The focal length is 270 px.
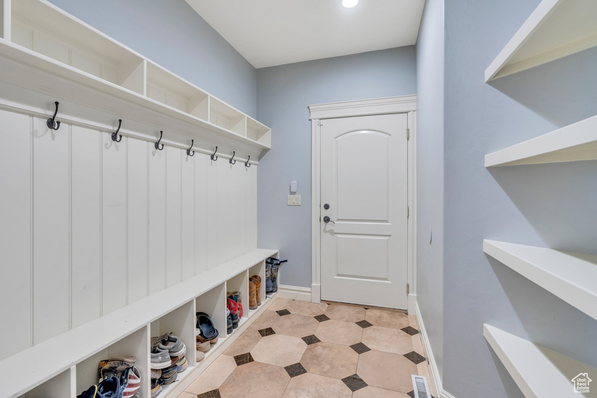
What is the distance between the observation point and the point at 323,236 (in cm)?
287

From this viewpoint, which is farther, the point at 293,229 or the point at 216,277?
the point at 293,229

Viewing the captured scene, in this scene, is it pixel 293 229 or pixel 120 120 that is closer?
pixel 120 120

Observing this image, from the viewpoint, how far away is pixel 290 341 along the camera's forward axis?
2088mm

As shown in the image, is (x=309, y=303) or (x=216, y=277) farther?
(x=309, y=303)

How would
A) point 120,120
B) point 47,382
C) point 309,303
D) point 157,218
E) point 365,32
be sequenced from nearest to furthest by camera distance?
1. point 47,382
2. point 120,120
3. point 157,218
4. point 365,32
5. point 309,303

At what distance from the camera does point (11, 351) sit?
3.43 feet

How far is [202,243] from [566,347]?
2.04 meters

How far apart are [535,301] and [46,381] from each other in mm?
1819

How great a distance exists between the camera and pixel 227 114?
7.93ft

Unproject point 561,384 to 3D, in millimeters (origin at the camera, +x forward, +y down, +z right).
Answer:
(727, 501, 709)

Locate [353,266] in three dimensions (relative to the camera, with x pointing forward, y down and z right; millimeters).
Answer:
(2789, 693, 563)

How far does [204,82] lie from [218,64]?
0.31m

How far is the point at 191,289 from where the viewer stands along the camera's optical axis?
5.76 feet

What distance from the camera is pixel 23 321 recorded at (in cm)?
108

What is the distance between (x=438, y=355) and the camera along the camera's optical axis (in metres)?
1.48

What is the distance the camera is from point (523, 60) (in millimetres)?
961

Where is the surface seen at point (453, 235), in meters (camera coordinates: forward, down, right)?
(1.27, 0.17, 0.73)

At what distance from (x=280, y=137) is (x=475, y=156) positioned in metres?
2.12

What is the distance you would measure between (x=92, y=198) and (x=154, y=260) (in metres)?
0.54

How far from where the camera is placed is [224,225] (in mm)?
2414

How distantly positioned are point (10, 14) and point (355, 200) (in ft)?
8.24

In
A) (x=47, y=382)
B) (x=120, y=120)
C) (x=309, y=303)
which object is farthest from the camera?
(x=309, y=303)
